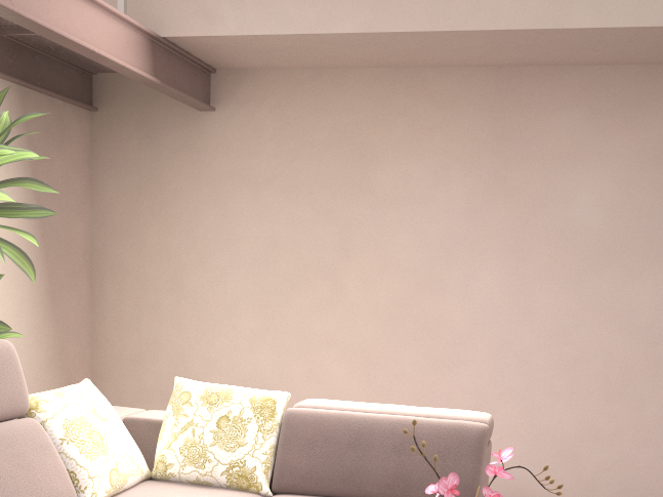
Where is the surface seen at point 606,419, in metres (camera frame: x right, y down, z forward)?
(1.41, 0.86, 4.72)

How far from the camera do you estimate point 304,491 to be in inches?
133

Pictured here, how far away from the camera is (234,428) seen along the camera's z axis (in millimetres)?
3502

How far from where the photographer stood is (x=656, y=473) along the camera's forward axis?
4.65 metres

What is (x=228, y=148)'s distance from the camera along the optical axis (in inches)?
208

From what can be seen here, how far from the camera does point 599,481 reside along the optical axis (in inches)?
186

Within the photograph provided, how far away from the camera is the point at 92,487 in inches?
121

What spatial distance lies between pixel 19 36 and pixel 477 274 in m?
2.47

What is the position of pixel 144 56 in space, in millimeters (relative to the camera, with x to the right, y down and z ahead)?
(-842, -830, 4524)

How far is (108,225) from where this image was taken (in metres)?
5.43

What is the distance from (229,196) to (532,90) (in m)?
1.65

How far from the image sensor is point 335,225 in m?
5.11

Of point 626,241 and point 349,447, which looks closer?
point 349,447

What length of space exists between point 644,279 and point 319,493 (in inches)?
86.9

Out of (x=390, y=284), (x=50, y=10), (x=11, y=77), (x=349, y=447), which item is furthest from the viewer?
(x=390, y=284)

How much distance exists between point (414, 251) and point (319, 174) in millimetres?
648

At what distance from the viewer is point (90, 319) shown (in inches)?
214

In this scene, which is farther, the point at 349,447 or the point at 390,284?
the point at 390,284

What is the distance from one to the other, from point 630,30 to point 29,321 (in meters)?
3.09

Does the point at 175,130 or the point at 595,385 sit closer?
the point at 595,385

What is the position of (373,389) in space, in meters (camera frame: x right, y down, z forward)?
(0.23, 0.75, 5.02)

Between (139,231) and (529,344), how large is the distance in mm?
2240

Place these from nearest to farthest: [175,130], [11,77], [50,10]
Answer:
[50,10] → [11,77] → [175,130]
